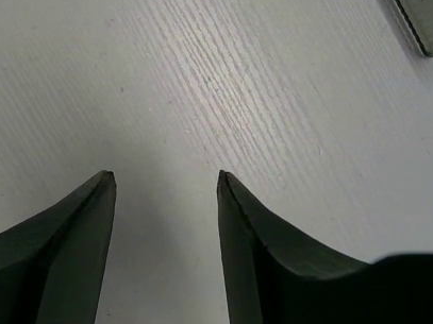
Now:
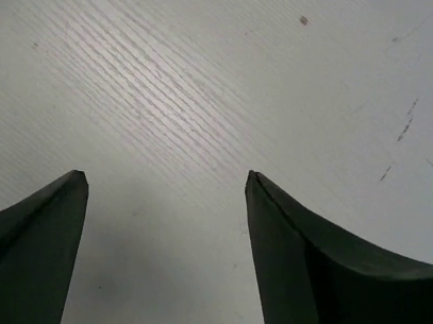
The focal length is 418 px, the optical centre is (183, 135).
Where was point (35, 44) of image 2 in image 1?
[208, 77]
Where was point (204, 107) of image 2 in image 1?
[352, 200]
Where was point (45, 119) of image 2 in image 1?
[190, 156]
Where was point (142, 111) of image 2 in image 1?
[288, 181]
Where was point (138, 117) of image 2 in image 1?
[283, 187]
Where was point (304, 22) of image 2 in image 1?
out of view
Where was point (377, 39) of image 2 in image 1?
out of view
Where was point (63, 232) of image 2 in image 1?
on the gripper
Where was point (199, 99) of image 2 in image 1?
[350, 190]
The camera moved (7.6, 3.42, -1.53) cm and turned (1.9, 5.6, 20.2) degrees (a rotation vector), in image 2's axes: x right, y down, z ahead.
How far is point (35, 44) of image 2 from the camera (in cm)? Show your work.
Same point in image 1: (208, 77)
Lens distortion: small
Without the rotation = (208, 77) rotated by (-1.9, -5.6, -20.2) degrees = (149, 93)
Parallax in x = 149 - 35 = 114 px
Pixels from centre = 149 - 183 = -34 px
Depth = (focal length · move right - pixels from centre · move ahead) / parallax = (418 · 7.6 - (-34) · (-1.53)) / 114 = (3176.8 - 52.02) / 114 = 3124.78 / 114 = 27.4 cm
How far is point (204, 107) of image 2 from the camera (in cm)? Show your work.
Same point in image 1: (352, 200)
Lens distortion: small
Without the rotation = (352, 200) rotated by (-1.9, -5.6, -20.2) degrees = (321, 158)
Parallax in x = 321 - 204 = 117 px
Pixels from centre = 321 - 183 = 138 px
Depth = (focal length · move right - pixels from centre · move ahead) / parallax = (418 · 7.6 - 138 · (-1.53)) / 117 = (3176.8 - (-211.14)) / 117 = 3387.94 / 117 = 29.0 cm
